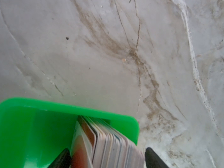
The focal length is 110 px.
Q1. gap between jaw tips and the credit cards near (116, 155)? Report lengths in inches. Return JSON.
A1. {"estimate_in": 1.4}

